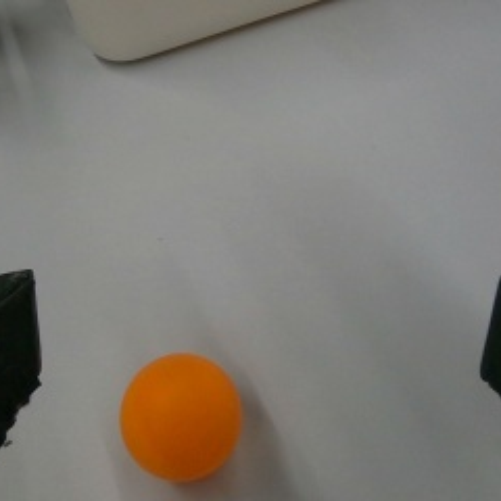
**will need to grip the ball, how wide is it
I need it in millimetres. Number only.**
39

